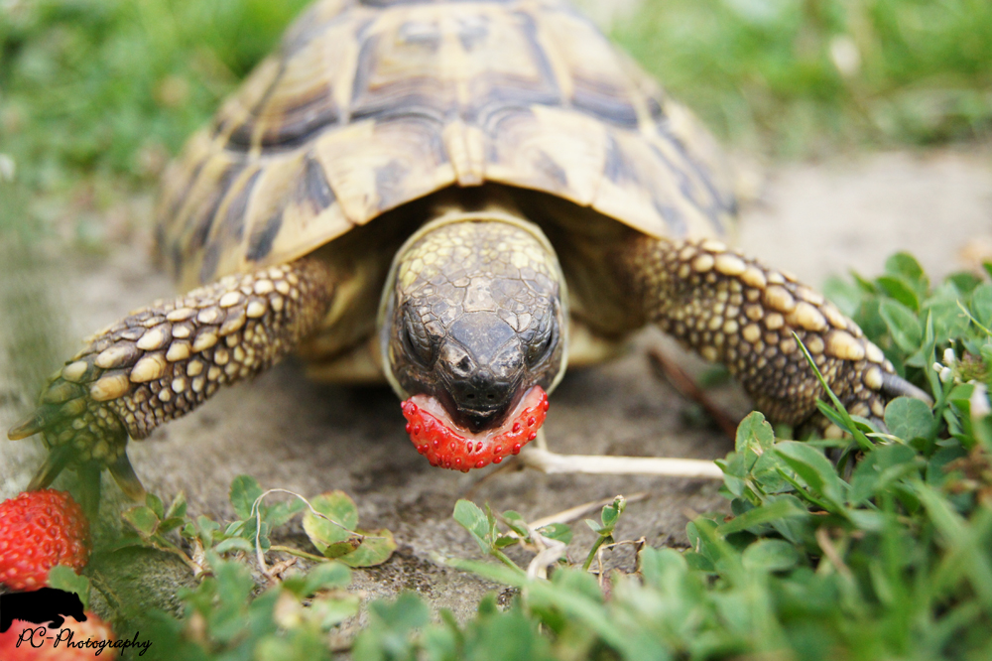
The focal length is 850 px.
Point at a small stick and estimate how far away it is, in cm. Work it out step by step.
Location: (618, 464)
Opposite edges: (521, 459), (721, 470)
Size in the image = √((721 - 521)² + (470 - 459)²) = 200 px
Actual size ≈ 4.2 cm
Distance = focal length × actual size / size in the image = 850 × 4.2 / 200 = 17.9 cm
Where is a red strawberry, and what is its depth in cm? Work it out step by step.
Location: (467, 443)
Opposite edges: (410, 437), (544, 422)
Size in the image = √((544 - 410)² + (437 - 422)²) = 135 px
Actual size ≈ 2.7 cm
Distance = focal length × actual size / size in the image = 850 × 2.7 / 135 = 17.0 cm
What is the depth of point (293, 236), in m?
0.207
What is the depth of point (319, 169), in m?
0.213
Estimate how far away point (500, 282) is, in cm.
18.1
